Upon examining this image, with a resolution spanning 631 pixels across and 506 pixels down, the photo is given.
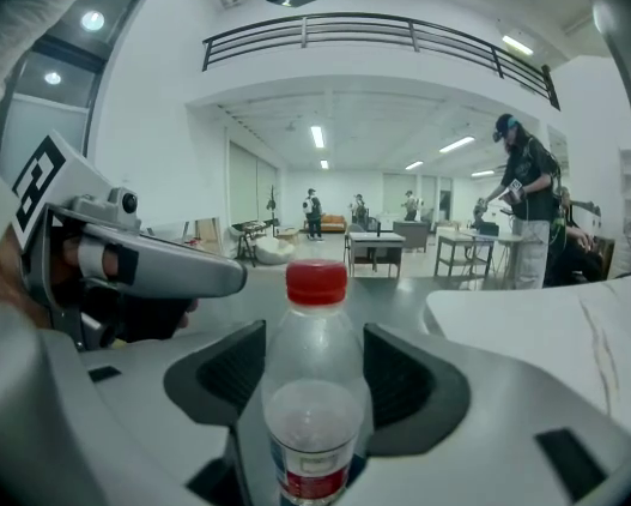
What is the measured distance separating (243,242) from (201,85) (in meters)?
2.89

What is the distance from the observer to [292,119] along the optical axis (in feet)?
9.77

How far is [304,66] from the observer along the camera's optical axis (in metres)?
1.46

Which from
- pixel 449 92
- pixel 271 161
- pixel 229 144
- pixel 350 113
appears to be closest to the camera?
pixel 449 92

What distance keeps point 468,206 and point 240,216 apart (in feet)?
24.27

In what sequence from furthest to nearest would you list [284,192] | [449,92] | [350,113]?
[284,192] > [350,113] > [449,92]

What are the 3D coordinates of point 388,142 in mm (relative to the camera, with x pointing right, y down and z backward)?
(1919, -2848, -3937)

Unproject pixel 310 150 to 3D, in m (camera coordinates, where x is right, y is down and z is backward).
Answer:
(-0.148, -3.101, -4.902)

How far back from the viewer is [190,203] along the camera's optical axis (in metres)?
2.30

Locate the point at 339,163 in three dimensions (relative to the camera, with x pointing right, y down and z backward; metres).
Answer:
(0.788, -2.900, -5.365)

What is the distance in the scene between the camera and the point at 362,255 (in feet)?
7.91

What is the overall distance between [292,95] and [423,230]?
425.5 centimetres

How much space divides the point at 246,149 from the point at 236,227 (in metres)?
1.91

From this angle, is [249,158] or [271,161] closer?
[249,158]

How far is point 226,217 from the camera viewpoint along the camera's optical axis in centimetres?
329.1

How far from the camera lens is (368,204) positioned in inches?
226.22

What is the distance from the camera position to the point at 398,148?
420.3 centimetres

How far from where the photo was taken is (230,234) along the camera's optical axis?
3417mm

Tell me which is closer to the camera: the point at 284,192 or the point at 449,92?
the point at 449,92

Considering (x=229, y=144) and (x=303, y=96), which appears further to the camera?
(x=229, y=144)

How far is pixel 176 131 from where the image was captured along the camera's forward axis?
1720 millimetres

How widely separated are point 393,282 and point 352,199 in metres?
4.30

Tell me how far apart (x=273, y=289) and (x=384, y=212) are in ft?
16.43
